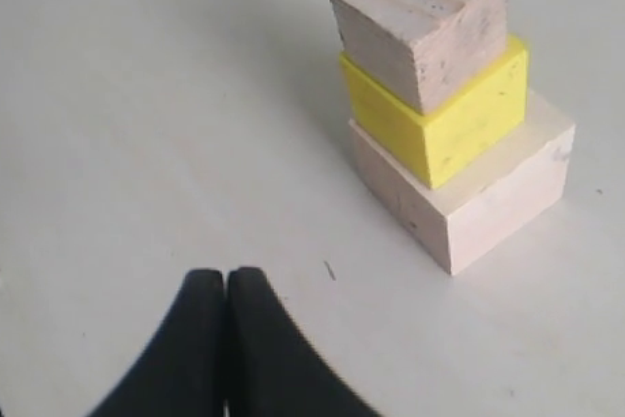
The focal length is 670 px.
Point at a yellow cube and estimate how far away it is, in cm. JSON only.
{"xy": [439, 143], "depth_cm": 31.1}
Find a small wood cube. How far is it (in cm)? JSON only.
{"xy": [420, 11], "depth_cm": 26.7}
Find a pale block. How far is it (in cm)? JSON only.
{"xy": [459, 220], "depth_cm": 34.2}
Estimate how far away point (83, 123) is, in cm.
55.5
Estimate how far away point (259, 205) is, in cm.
46.1
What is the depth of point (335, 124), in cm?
47.7
